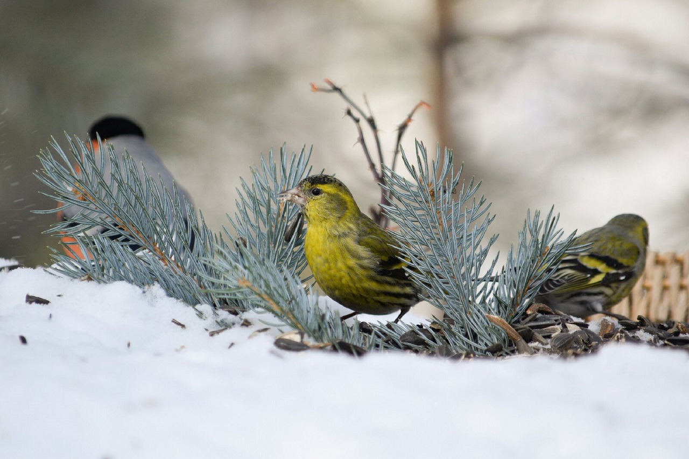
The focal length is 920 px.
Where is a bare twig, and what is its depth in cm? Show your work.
Position in the image: (377, 138)
Opposite edges: (327, 78), (386, 224)
Size in the image = sqrt((386 - 327)**2 + (224 - 78)**2) = 157 px
Actual size ~ 6.3 cm
Distance = focal length * actual size / size in the image = 920 * 6.3 / 157 = 36.9 cm
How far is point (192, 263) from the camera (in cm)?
27.0
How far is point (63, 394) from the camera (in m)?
0.217
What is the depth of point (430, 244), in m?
0.266
